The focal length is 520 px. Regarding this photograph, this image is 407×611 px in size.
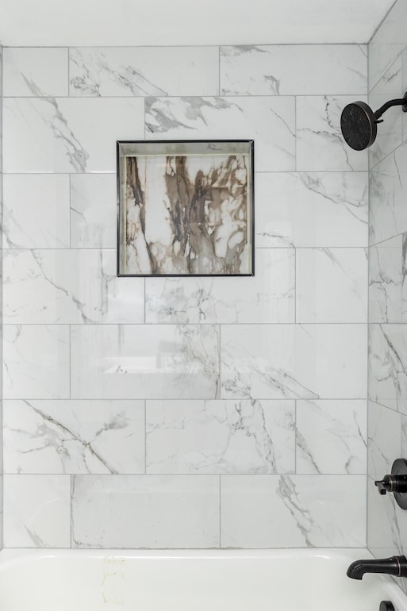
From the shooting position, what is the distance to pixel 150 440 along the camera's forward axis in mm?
2079

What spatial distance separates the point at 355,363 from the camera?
2.12 m

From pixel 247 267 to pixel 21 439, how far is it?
1151mm

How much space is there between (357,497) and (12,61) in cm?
224

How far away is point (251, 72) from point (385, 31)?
0.50 meters

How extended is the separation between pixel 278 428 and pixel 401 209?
3.08 ft

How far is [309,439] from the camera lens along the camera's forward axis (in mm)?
2101

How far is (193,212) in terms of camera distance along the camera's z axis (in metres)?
2.16

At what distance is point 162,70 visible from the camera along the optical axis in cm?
214

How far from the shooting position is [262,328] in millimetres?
2114

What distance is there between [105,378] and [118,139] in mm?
965

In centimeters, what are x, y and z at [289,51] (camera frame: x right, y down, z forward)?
(34, -101, 216)

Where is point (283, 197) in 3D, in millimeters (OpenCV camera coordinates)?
(320, -433, 2141)

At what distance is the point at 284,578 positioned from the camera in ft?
6.60

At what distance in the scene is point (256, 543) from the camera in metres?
2.07

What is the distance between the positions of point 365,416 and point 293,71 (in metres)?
1.41

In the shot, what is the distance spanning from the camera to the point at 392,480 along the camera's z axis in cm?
169

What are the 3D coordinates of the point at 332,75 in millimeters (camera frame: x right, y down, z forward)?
(515, -915, 2164)
